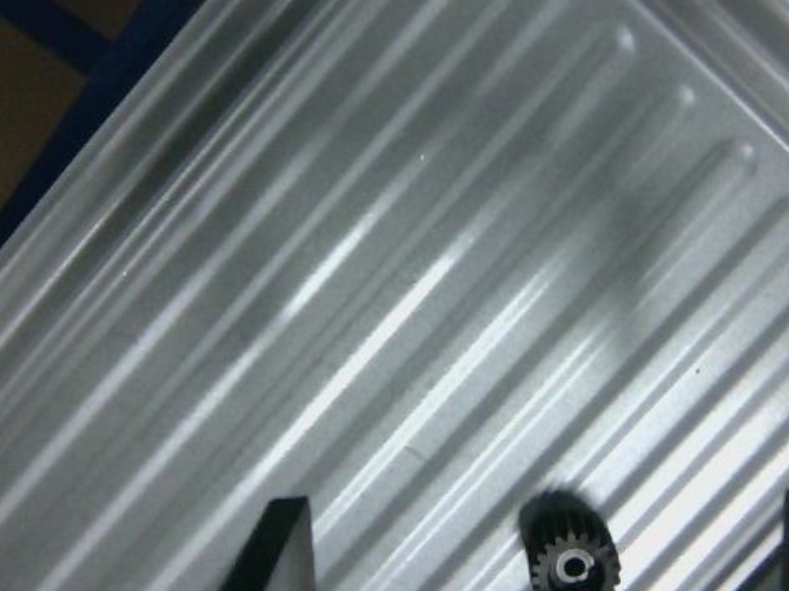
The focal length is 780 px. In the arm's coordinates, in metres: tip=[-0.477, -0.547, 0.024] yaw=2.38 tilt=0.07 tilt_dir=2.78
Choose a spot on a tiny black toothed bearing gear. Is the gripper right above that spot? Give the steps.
Tiny black toothed bearing gear: pixel (572, 556)
Where the gripper would land: (525, 456)
Offset right in the image ≈ 0.010 m
Offset up in the image ≈ -0.022 m
Image right, in the arm's axes = (cos(yaw), sin(yaw)) = (cos(2.38), sin(2.38)) = (-0.724, 0.690)
Image up, in the arm's axes = (-sin(yaw), cos(yaw)) = (-0.690, -0.724)
Move = offset right × image right + offset up × image up = 0.010 × (-0.724, 0.690) + (-0.022) × (-0.690, -0.724) = (0.008, 0.023) m
New position = tip + move = (-0.477, -0.547) + (0.008, 0.023) = (-0.469, -0.524) m
Distance to move = √(0.008² + 0.023²) = 0.024 m
Lined up (within 0.02 m)? 0.024 ≥ 0.02, so no
